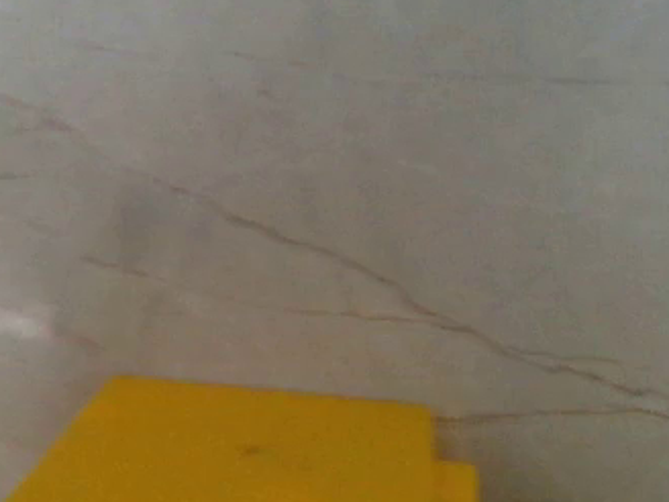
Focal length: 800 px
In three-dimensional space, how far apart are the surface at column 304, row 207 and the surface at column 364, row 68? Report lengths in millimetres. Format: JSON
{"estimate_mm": 16}
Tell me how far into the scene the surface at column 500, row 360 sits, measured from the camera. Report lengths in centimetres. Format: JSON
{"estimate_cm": 8.8}
